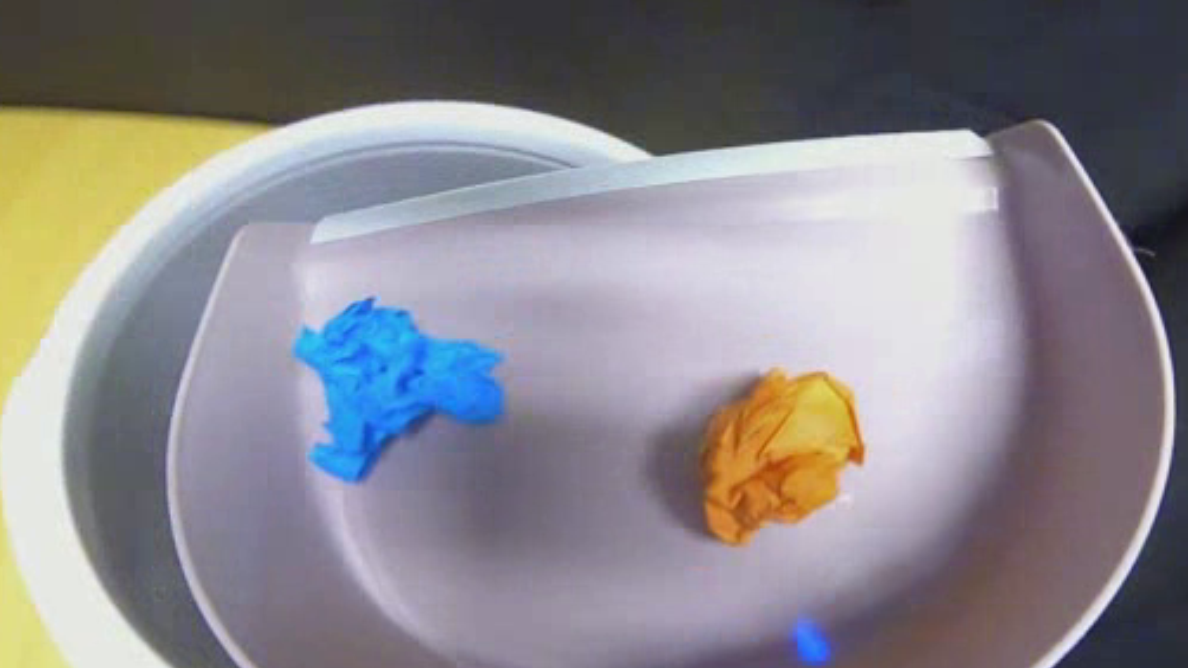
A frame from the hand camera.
Any idea how wide the crumpled orange paper ball is, in centimetres? Return JSON. -> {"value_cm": 3.5}
From this vantage point, how far off is the pale lilac dustpan, in centimetres? Return JSON. -> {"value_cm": 15.8}
What's the 3D distance the pale lilac dustpan at pixel (552, 583) to the crumpled blue paper scrap at pixel (386, 384), in centimetres? Return JSON. -> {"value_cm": 6.5}
